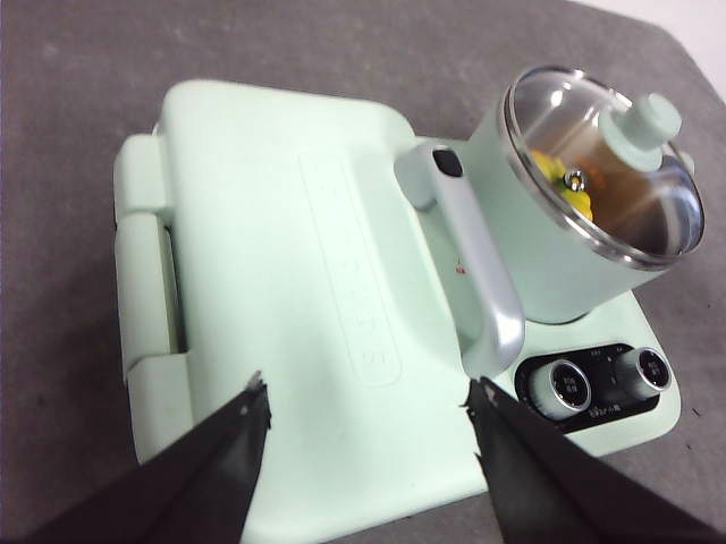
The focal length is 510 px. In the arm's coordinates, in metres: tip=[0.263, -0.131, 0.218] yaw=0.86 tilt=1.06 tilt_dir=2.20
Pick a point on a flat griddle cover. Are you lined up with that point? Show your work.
Flat griddle cover: pixel (295, 294)
Where the gripper would land if it went straight down: (274, 483)
Error right in the image ≈ -0.002 m
Error up in the image ≈ 0.087 m
Image right, in the arm's axes = (cos(yaw), sin(yaw)) = (cos(0.86), sin(0.86)) = (0.652, 0.758)
Image up, in the arm's axes = (-sin(yaw), cos(yaw)) = (-0.758, 0.652)
Move = error right × image right + error up × image up = -0.002 × (0.652, 0.758) + 0.087 × (-0.758, 0.652) = (-0.067, 0.055) m
Target = tip + move = (0.263, -0.131) + (-0.067, 0.055) = (0.196, -0.076) m
Length of the move = √((-0.067)² + 0.055²) = 0.087 m
Lined up (within 0.02 m)? 0.087 ≥ 0.02, so no
